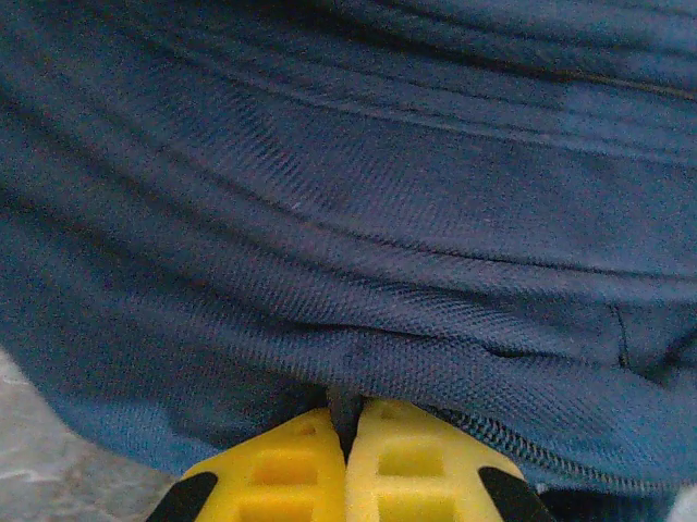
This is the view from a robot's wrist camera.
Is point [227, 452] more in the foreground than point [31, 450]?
yes
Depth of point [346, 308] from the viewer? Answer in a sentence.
From where the picture was taken, point [346, 308] is about 3.2 in away.
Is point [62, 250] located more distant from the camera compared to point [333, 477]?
yes
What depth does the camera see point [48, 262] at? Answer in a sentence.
The photo places point [48, 262] at a depth of 3.7 in.
